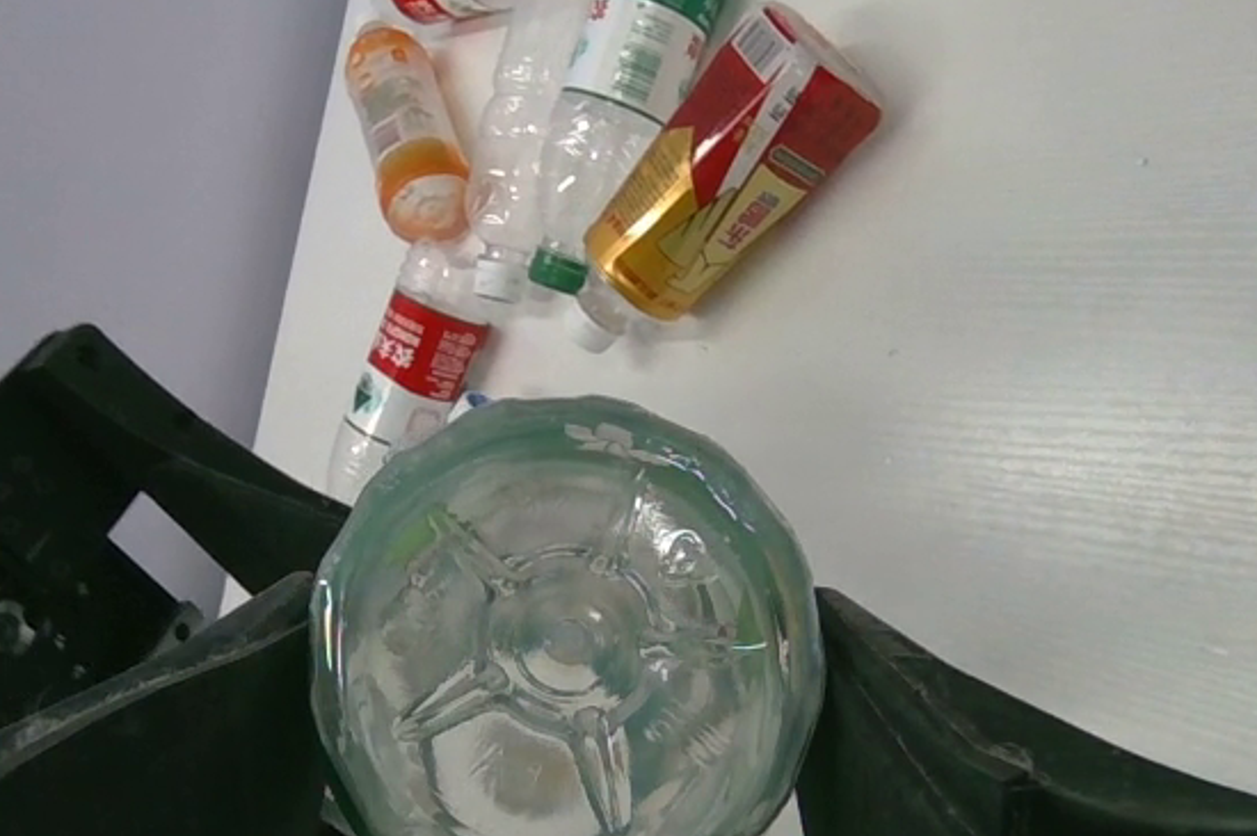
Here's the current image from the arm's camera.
Which should a helper touch first if told to work through the objects from left to right in this photo, the white cap seen at (590, 336) or the bottle seen at (389, 62)? Format: JSON
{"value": "the bottle"}

Would sliding the bottle seen at (389, 62) a little leftward in the image bring it nearer to the white cap seen at (590, 336)? Format: JSON
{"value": "no"}

